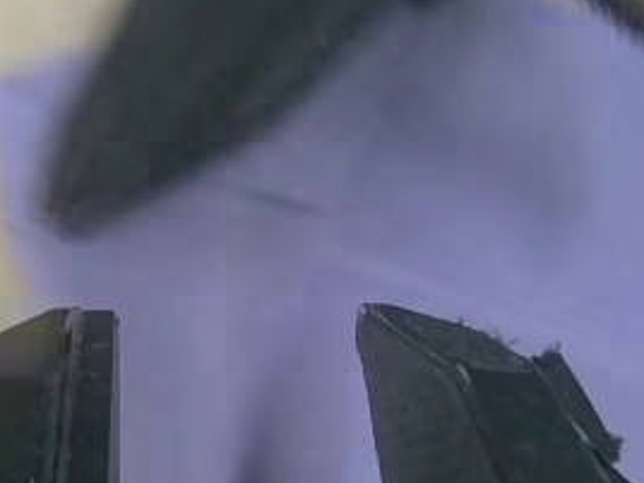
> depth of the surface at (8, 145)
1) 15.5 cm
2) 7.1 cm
1) 15.5 cm
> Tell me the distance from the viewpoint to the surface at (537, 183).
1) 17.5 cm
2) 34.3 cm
1) 17.5 cm
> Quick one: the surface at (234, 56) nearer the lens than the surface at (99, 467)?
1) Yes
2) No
2) No
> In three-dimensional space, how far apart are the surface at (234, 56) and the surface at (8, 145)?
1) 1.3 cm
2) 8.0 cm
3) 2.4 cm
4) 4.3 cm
4) 4.3 cm
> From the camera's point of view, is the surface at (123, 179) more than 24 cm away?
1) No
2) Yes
1) No
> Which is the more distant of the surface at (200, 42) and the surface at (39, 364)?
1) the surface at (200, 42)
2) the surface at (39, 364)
1) the surface at (200, 42)
